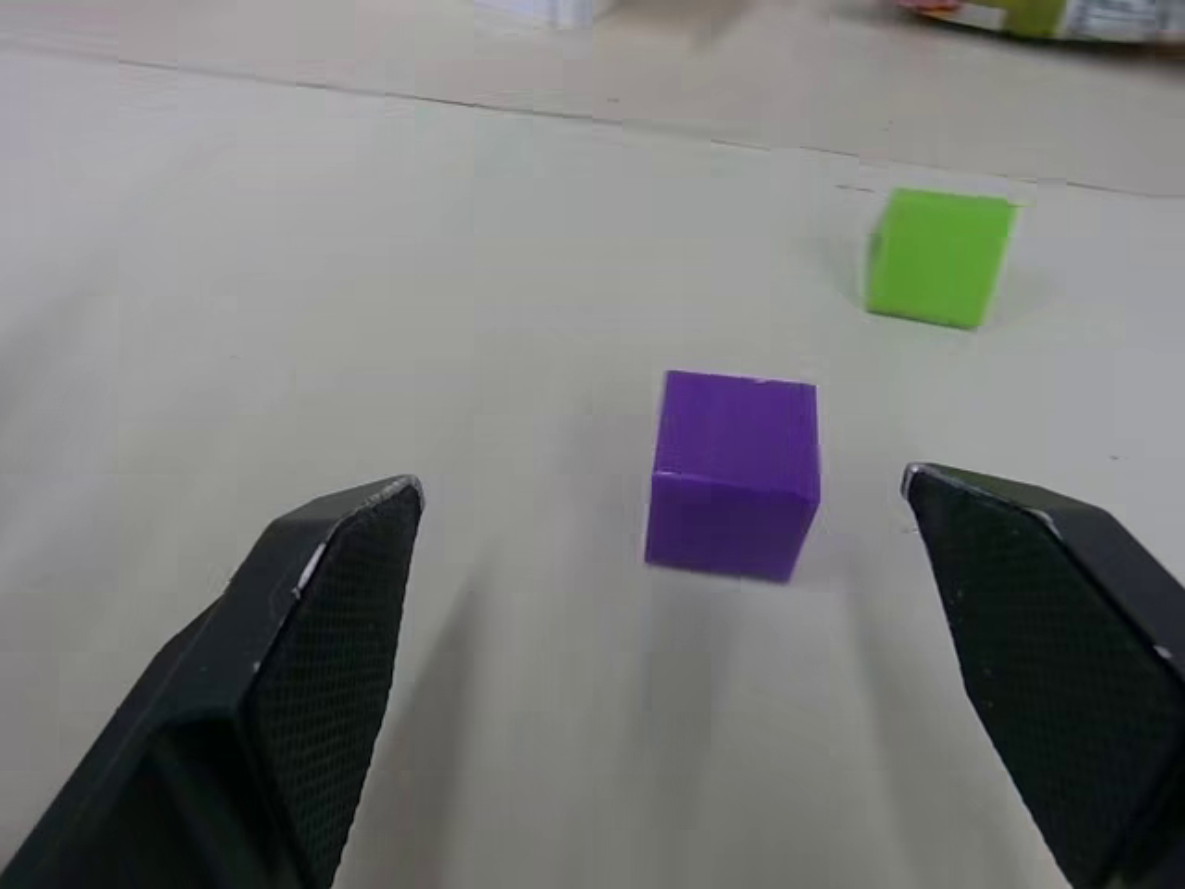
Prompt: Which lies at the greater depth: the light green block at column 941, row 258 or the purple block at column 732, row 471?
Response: Looks like the light green block.

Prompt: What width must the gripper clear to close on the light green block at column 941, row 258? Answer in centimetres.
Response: 3.2 cm or so.

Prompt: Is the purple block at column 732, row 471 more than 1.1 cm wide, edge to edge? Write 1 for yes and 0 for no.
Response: 1

